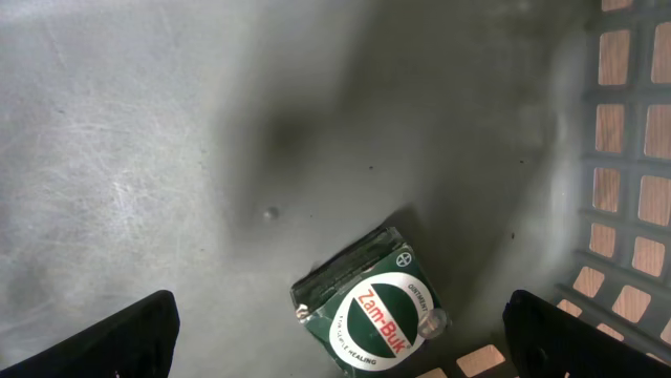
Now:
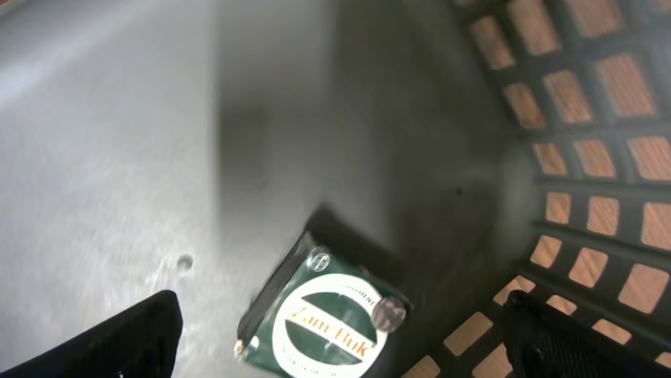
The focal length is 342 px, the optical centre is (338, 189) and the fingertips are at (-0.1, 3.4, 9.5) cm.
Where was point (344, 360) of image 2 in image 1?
[381, 351]
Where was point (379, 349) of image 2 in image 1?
[412, 350]
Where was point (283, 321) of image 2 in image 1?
[350, 300]
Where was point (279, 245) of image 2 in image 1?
[358, 227]
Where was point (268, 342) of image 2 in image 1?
[331, 315]
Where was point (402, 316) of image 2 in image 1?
[441, 329]
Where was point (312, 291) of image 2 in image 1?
[385, 282]
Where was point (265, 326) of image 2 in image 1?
[335, 299]
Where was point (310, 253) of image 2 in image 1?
[399, 249]
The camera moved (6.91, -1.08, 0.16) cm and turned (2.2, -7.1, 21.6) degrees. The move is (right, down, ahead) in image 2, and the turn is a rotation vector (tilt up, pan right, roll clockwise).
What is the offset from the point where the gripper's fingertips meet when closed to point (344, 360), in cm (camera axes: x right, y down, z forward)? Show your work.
In image 1: (381, 351)
Lens distortion: small
With the camera's turn undone = (381, 351) rotated by (-2.2, 7.1, -21.6) degrees = (488, 336)
Disparity in x = 488 - 344 = 144 px
Pixels from centre = 488 - 338 = 150 px
Depth = (focal length × move right - pixels from centre × move ahead) / disparity = (342 × 6.91 - 150 × 0.16) / 144 = (2363.22 - 24) / 144 = 2339.22 / 144 = 16.2 cm
Right of the camera = (x - centre x) × depth / focal length = (344 - 338) × 16.2 / 342 = 0.3 cm
Down from the camera = (y - centre y) × depth / focal length = (360 - 189) × 16.2 / 342 = 8.1 cm
Offset = (right, down, depth) - fingertips = (0.3, 8.1, 16.2) - (-0.1, 3.4, 9.5) = (0.4, 4.7, 6.7) cm
Would the fingertips close on that exact spot? no
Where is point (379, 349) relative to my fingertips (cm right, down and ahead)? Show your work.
In image 1: (412, 350)
Lens distortion: small
With the camera's turn undone = (412, 350) rotated by (-2.2, 7.1, -21.6) degrees = (520, 324)
Disparity in x = 520 - 379 = 141 px
Pixels from centre = 520 - 338 = 182 px
Depth = (focal length × move right - pixels from centre × move ahead) / disparity = (342 × 6.91 - 182 × 0.16) / 141 = (2363.22 - 29.12) / 141 = 2334.1 / 141 = 16.6 cm
Right of the camera = (x - centre x) × depth / focal length = (379 - 338) × 16.6 / 342 = 2.0 cm
Down from the camera = (y - centre y) × depth / focal length = (349 - 189) × 16.6 / 342 = 7.8 cm
Offset = (right, down, depth) - fingertips = (2.0, 7.8, 16.6) - (-0.1, 3.4, 9.5) = (2.1, 4.4, 7.1) cm
Would the fingertips close on that exact spot? no
